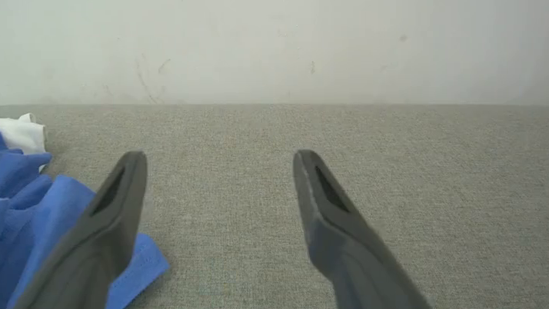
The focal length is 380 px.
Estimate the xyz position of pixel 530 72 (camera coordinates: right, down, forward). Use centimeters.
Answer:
(38.8, -12.5, 60.3)

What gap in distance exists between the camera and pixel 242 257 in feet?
0.849

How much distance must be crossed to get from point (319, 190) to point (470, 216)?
0.836ft

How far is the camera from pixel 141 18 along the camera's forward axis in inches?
19.84

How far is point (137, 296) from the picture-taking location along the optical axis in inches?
9.14

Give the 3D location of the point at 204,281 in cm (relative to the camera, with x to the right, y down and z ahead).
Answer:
(-4.4, 7.9, 24.3)

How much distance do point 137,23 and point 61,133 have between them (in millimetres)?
212

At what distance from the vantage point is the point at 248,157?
34.8cm

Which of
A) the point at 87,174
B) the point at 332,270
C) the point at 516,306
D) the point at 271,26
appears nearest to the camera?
the point at 332,270

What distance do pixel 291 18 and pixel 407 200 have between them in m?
0.316

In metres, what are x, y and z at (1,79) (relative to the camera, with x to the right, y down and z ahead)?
(-0.434, -0.116, 0.547)

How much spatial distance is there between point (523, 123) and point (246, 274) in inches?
13.84

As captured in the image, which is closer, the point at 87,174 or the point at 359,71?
the point at 87,174

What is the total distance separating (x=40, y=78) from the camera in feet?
1.811

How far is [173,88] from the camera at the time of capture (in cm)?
58.0

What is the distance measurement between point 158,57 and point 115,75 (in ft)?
0.252

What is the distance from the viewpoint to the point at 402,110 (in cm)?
44.2

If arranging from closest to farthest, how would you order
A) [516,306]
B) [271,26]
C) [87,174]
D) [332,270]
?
[332,270] < [516,306] < [87,174] < [271,26]

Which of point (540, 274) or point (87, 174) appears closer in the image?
point (540, 274)

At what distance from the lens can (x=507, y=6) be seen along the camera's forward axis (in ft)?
1.749

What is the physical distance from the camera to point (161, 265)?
23.4 centimetres

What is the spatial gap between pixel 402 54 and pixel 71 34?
0.488m

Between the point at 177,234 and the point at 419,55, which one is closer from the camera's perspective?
the point at 177,234
